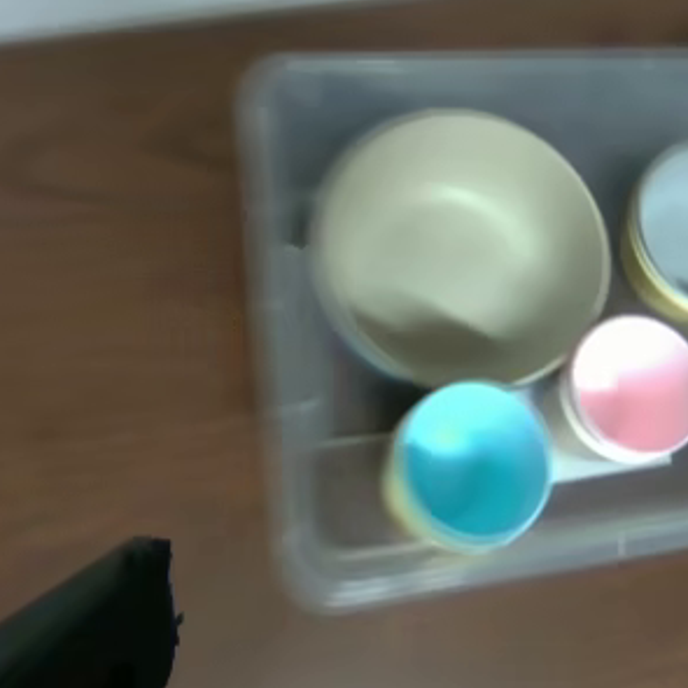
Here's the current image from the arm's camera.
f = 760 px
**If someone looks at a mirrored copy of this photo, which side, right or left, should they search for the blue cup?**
Left

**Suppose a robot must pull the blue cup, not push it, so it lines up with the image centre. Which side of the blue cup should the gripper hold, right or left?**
Left

